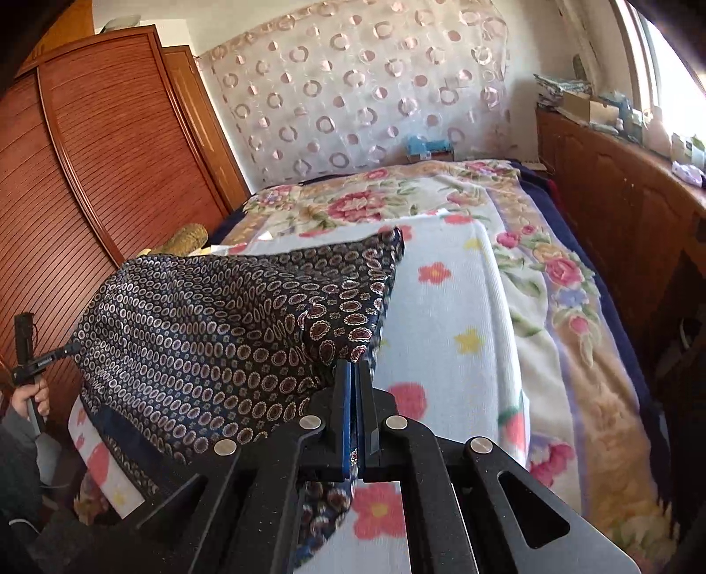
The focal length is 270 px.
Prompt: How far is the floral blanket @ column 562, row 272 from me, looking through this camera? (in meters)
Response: roughly 0.586 m

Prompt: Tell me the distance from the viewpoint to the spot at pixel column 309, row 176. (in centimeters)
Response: roughly 210.1 cm

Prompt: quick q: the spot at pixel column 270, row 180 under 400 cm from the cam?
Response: yes

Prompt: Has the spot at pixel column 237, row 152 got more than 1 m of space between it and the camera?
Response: yes

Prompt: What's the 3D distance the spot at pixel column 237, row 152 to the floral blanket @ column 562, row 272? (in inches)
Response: roughly 96.1 in

